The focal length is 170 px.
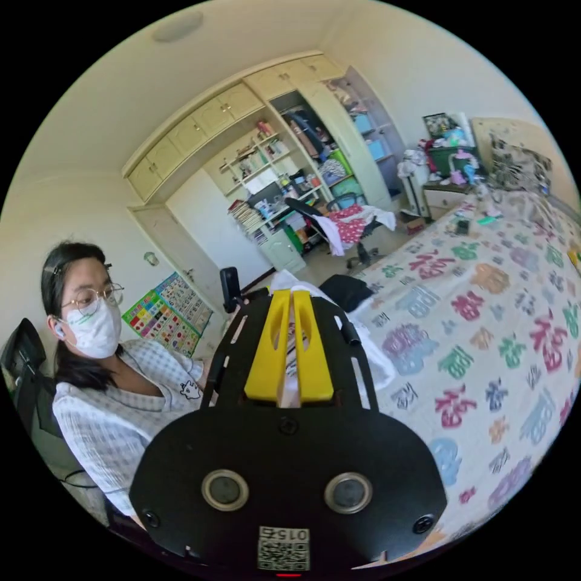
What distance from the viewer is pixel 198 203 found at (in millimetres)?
2217

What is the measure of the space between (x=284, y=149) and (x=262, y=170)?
1.517 feet

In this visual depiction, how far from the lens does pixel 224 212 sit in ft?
7.653

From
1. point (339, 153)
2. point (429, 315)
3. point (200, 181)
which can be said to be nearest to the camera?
point (429, 315)

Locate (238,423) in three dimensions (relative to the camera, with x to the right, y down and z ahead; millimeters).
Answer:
(-17, 40, 44)

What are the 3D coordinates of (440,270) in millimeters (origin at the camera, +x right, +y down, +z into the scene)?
(512, -88, 448)

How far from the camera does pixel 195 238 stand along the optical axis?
2.465m

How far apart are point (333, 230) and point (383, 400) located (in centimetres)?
99.8

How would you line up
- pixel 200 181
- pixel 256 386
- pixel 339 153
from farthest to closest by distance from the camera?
pixel 200 181 > pixel 339 153 > pixel 256 386

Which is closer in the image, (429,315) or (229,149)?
(429,315)

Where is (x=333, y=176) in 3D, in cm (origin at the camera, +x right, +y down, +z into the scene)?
(53.1, -151.7, 182.3)

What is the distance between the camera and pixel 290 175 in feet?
6.947

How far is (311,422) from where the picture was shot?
45mm

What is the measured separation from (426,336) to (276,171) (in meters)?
2.615

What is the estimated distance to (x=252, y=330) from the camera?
0.086 meters

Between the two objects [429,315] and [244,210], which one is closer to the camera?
[429,315]

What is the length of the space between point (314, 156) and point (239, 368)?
94.81 inches

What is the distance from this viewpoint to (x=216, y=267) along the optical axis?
2721mm

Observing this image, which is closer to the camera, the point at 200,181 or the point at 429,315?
the point at 429,315

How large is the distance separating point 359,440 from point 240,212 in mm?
2347

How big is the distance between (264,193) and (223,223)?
31.33 inches

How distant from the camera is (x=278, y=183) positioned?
209.8 centimetres

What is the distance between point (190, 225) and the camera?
235.6 centimetres
